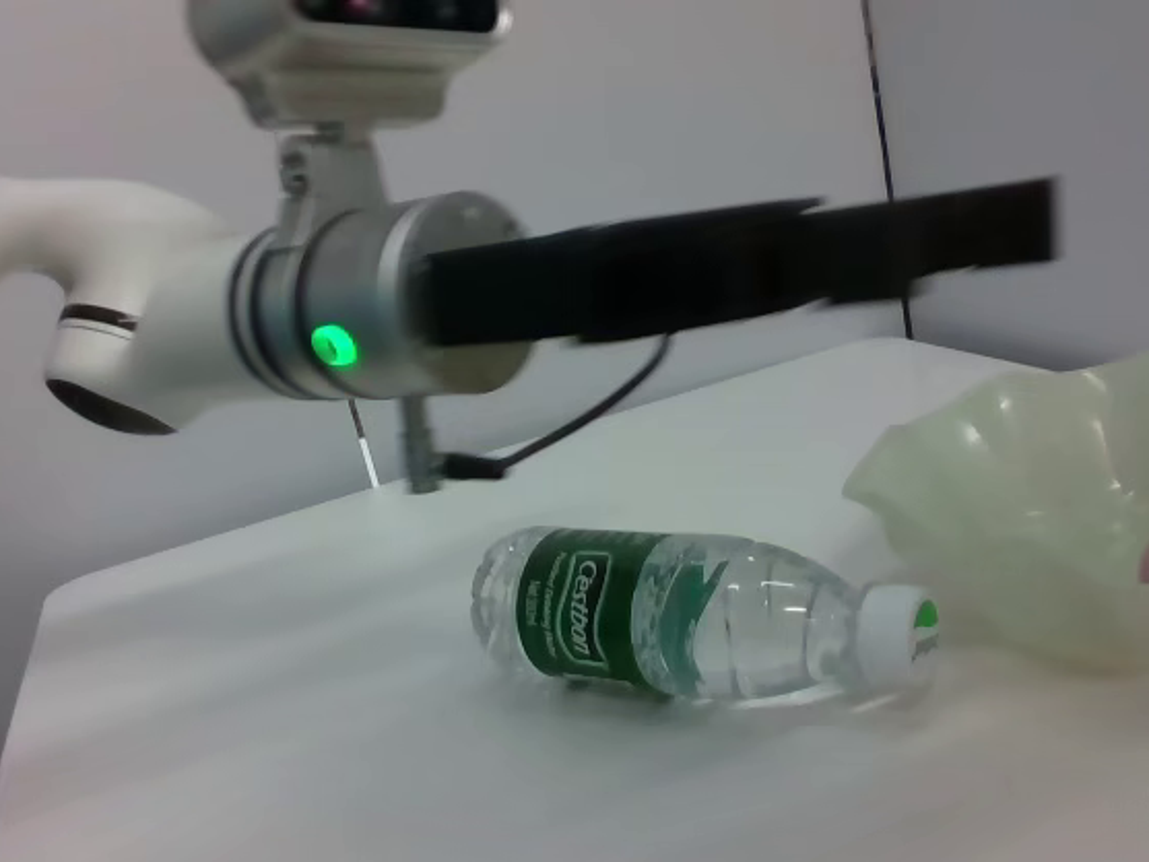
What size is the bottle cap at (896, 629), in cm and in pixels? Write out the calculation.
True size: about 3.4 cm
Endpoints: (896, 586), (896, 691)
Size in the image = 691 - 586 = 105 px
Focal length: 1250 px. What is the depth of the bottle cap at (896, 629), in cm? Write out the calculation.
Distance from the camera = focal length * true size / size in the image = 1250 * 3.4 / 105 = 40.5 cm
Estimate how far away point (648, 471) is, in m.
0.742
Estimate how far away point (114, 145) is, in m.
0.762
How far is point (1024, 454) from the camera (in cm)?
53.5
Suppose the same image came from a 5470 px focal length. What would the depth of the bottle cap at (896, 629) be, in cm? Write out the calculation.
Distance from the camera = focal length * true size / size in the image = 5470 * 3.4 / 105 = 177.1 cm
